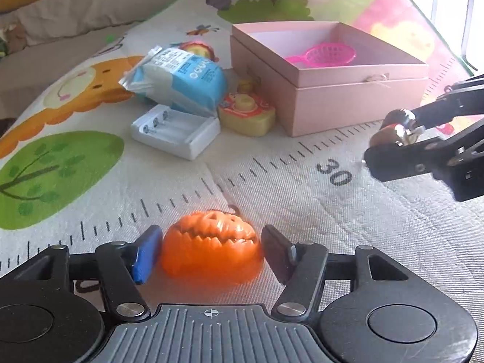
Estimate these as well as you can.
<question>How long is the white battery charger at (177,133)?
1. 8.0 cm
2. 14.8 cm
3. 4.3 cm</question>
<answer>1.</answer>
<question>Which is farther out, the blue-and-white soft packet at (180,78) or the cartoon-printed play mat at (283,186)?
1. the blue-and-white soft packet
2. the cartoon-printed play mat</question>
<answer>1.</answer>
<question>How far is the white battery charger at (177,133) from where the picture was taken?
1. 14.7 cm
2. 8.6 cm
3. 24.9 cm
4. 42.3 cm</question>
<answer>3.</answer>
